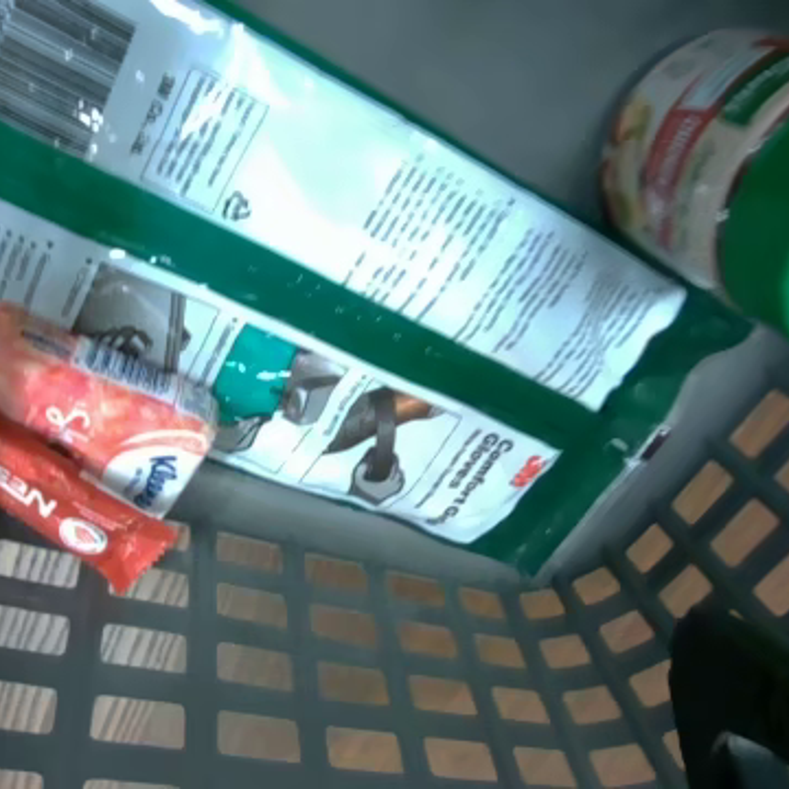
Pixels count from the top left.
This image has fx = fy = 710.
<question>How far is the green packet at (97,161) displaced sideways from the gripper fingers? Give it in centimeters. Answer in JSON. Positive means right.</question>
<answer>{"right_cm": -5.7}</answer>
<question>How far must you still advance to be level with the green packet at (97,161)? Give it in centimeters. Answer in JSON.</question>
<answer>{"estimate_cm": 13.1}</answer>
